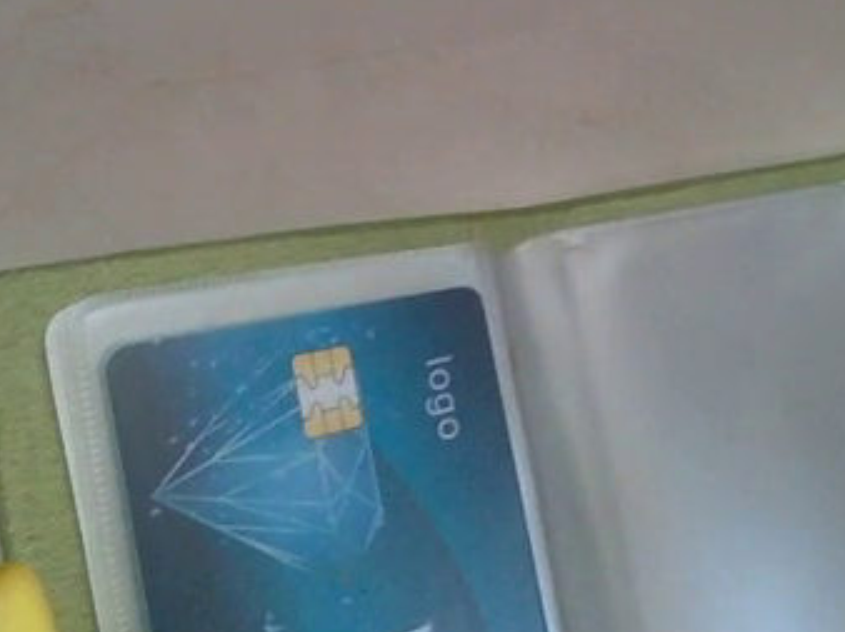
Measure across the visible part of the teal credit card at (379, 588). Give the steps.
True span ≈ 5.3 cm
Opposite edges: (148, 631), (532, 561)
Span in pixels = √((532 - 148)² + (631 - 561)²) = 390 px
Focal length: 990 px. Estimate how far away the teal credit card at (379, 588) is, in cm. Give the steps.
Distance = focal length × true span / span in pixels = 990 × 5.3 / 390 = 13.5 cm
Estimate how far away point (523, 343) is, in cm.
15.6
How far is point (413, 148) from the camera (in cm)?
16.1
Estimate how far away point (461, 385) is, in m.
0.140
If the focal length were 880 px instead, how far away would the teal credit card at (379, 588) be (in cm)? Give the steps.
Distance = focal length × true span / span in pixels = 880 × 5.3 / 390 = 12.0 cm
